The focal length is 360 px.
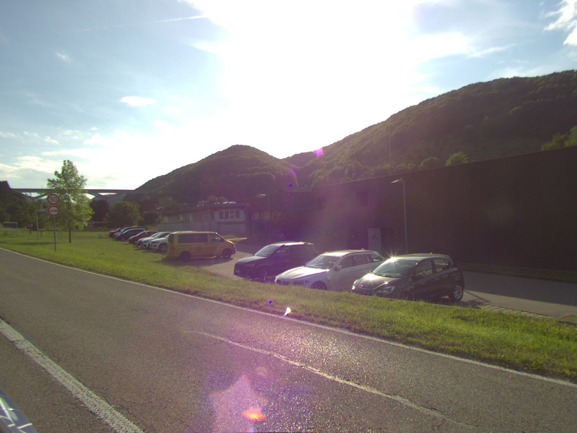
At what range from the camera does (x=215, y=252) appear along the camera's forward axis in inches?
987

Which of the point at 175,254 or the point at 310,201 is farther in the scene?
the point at 310,201

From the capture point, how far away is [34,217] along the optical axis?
49.2 metres

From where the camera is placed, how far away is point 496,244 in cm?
1967

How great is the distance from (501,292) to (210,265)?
1606 cm

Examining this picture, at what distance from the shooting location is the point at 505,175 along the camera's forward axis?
752 inches

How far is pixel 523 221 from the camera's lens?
18472 mm

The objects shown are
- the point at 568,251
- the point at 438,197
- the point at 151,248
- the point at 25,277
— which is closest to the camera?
the point at 25,277

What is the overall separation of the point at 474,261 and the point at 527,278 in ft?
17.3

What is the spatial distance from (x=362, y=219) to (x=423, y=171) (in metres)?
6.36

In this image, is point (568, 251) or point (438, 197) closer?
point (568, 251)

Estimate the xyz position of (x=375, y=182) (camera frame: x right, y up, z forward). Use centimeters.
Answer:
(646, 243, 2680)

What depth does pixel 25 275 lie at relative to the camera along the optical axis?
10284 millimetres

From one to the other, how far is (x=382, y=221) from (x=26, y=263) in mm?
21138

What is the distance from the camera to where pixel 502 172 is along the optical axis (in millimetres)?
19239

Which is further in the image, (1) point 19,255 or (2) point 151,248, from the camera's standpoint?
(2) point 151,248

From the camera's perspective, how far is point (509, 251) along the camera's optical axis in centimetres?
1917

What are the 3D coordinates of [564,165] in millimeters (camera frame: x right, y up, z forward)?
(12755, 2295, 16922)

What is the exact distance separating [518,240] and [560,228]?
2000mm

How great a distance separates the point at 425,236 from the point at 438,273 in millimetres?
13156

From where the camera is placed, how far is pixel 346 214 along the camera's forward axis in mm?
29664

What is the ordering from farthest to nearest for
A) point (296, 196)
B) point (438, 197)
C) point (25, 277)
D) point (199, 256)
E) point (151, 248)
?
point (296, 196), point (151, 248), point (199, 256), point (438, 197), point (25, 277)

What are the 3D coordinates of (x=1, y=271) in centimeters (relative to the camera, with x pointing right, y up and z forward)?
(-910, -171, 1122)
